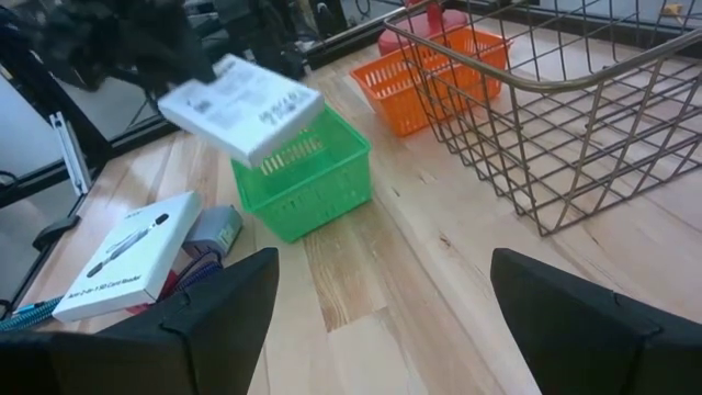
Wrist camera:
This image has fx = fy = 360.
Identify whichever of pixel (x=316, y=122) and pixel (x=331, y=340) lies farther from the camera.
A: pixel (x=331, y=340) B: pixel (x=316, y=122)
B: pixel (x=316, y=122)
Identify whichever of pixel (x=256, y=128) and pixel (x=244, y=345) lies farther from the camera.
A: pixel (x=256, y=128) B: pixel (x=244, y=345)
A: pixel (x=256, y=128)
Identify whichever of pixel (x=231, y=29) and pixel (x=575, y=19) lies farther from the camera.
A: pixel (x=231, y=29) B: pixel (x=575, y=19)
A: pixel (x=231, y=29)
